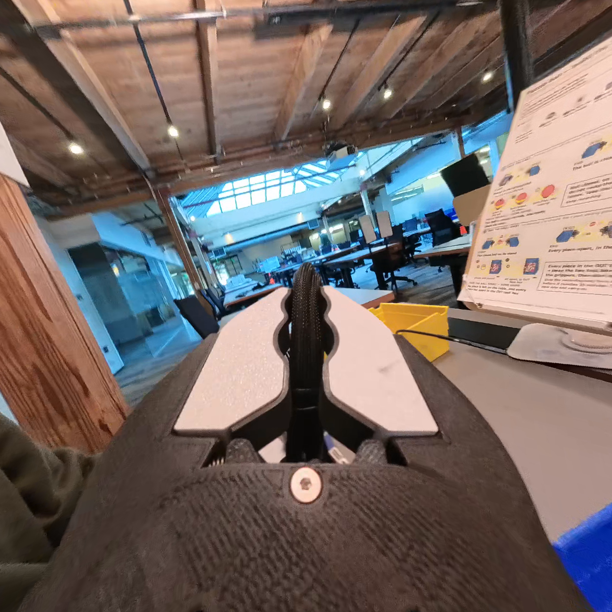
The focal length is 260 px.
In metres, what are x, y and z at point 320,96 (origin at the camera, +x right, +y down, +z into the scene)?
(0.248, -3.584, 4.385)

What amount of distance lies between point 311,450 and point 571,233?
503 mm

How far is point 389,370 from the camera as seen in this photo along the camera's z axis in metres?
0.080

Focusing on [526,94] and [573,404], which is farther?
[526,94]

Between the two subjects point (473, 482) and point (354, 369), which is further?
point (354, 369)

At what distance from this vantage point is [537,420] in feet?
1.119

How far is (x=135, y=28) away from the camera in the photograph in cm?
233.7

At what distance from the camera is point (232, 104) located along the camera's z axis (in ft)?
12.726

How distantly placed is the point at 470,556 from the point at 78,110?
4755mm

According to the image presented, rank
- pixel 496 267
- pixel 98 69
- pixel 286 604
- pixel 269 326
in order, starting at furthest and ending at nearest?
1. pixel 98 69
2. pixel 496 267
3. pixel 269 326
4. pixel 286 604

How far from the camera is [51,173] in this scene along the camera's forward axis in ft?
12.308

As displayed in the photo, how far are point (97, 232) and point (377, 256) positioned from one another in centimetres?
499.2

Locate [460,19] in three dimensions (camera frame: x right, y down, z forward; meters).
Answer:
(2.169, -4.019, 3.599)

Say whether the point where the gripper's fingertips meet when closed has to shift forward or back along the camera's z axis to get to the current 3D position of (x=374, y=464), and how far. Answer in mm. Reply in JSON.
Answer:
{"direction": "back", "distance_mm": 88}

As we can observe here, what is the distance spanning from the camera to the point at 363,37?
3.376m

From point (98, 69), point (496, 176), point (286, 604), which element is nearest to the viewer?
point (286, 604)

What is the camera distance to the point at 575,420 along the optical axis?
12.78 inches

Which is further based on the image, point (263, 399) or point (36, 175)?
point (36, 175)

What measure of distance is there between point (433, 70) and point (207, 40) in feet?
12.621

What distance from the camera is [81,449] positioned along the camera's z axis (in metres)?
0.728

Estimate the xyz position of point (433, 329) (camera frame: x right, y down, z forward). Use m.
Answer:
(0.266, 0.048, 0.535)

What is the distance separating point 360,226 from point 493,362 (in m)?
2.816

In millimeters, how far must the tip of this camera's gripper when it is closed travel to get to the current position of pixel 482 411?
393

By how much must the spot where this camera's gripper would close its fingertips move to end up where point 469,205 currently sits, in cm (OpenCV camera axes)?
(118.3, -71.5, 170.8)

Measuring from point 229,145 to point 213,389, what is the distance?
5.970 meters

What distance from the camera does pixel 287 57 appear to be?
3324 millimetres

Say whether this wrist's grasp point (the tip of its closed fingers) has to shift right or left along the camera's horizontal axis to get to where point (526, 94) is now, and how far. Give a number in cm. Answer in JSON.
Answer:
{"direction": "right", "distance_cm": 43.6}
